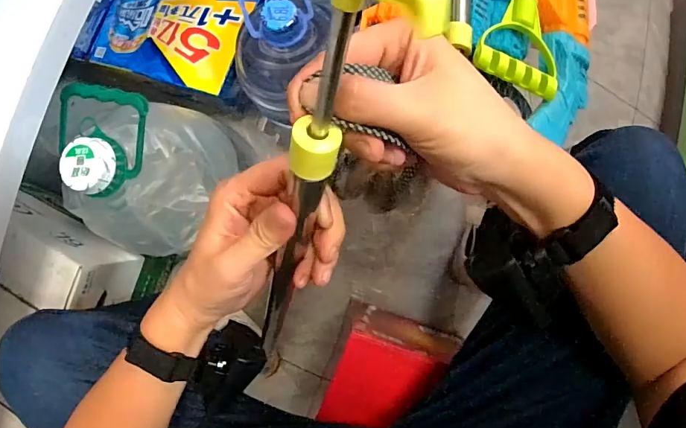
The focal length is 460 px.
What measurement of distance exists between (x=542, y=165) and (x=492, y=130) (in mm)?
38

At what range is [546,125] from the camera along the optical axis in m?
0.36

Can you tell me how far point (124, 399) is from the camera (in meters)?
0.30

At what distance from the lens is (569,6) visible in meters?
0.39

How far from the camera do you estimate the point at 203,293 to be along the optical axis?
29.8cm

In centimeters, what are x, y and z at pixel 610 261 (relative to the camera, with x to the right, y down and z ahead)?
(17.4, 2.5, 25.7)

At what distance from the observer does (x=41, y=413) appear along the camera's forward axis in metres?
0.35

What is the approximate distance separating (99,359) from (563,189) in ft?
1.37

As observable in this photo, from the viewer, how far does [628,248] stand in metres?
0.26

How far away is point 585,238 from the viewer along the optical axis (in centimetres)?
25.3

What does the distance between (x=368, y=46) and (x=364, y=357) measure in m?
0.44

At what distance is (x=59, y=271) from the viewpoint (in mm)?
524

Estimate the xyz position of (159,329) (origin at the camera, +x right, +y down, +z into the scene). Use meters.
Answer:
(-0.137, 0.087, 0.318)

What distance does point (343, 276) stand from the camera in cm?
89.1

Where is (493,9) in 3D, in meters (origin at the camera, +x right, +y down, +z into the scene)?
(0.146, -0.188, 0.379)
